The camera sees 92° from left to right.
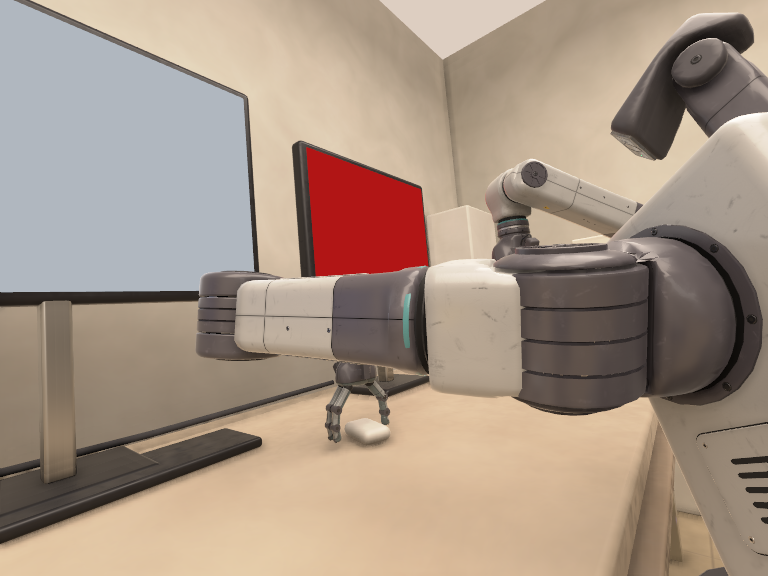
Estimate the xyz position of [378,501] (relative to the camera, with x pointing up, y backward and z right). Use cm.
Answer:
(-30.0, -51.8, -0.8)

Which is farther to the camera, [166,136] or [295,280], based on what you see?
[166,136]

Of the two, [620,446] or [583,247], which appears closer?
[583,247]

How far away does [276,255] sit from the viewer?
66.98 inches

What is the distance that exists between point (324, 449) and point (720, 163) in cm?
73.1

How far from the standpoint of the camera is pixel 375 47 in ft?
8.20

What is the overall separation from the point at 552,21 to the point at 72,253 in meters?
3.30

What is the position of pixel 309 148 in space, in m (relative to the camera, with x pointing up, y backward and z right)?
(0.421, -1.114, -0.225)

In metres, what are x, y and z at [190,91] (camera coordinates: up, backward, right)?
(0.469, -0.880, -0.462)

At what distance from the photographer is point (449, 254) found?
2616 mm

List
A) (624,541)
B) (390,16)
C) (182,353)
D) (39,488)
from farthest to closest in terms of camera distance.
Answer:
(390,16), (182,353), (39,488), (624,541)

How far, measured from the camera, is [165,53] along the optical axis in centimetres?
141.5

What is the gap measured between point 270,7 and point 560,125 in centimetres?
202.9

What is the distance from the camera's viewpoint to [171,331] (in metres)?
1.32

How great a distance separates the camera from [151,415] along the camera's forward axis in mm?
1245

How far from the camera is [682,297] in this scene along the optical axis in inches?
8.89

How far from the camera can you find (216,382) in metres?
1.43

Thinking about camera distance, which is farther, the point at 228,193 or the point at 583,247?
the point at 228,193

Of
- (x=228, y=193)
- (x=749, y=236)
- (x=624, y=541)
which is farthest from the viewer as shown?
(x=228, y=193)

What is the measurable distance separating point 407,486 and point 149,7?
72.27 inches

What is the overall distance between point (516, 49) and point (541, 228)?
1420 mm

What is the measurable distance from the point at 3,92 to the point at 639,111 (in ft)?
3.17

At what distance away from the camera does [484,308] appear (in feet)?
0.80
